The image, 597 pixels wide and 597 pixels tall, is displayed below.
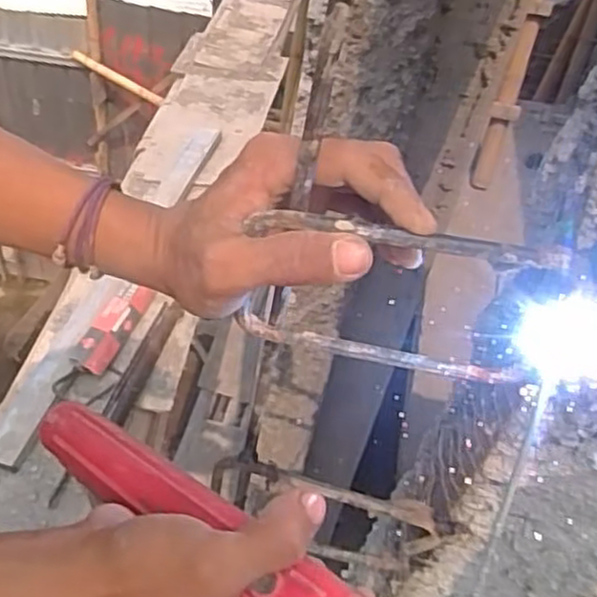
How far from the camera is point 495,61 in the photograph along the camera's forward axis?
866mm

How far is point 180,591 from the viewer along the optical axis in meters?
0.285

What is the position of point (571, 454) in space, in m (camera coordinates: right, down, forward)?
(0.137, 0.077, 0.381)

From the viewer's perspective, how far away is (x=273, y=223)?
292mm

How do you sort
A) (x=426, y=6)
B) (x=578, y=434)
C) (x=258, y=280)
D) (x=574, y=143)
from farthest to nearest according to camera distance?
(x=426, y=6), (x=578, y=434), (x=574, y=143), (x=258, y=280)

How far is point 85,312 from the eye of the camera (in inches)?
62.59

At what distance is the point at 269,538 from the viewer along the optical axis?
0.290 meters

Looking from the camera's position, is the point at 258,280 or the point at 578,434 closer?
the point at 258,280

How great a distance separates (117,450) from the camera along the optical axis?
1.197 ft

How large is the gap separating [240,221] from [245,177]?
0.021 metres

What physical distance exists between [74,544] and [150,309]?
52.68 inches

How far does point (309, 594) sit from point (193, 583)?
45 millimetres

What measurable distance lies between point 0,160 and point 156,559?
0.192 metres

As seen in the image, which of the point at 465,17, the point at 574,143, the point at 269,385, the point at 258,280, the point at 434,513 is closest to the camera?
the point at 258,280

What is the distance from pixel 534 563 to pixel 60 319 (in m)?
1.358

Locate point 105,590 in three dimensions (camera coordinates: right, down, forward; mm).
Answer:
(-79, 118, 293)

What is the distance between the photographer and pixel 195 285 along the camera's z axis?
30.0 centimetres

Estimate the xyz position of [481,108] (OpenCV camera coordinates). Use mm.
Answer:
(235, -246, 915)

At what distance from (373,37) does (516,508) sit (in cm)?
37.5

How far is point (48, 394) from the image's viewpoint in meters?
1.447

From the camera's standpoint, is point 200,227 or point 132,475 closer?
point 200,227

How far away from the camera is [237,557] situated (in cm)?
28.3

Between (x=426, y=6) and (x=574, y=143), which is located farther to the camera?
(x=426, y=6)
